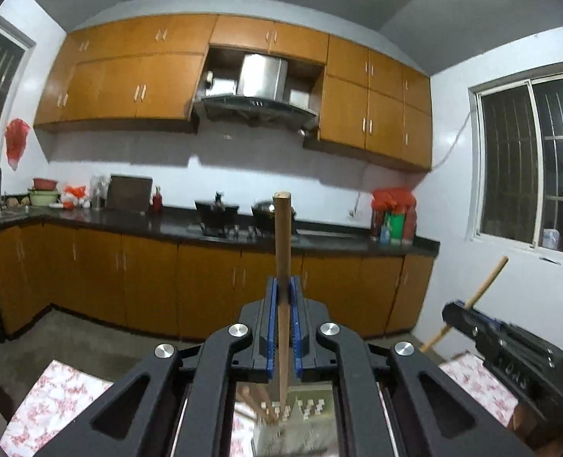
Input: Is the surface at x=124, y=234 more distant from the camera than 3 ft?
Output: Yes
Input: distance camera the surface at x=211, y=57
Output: 4.9 ft
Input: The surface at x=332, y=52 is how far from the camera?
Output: 4.9 ft
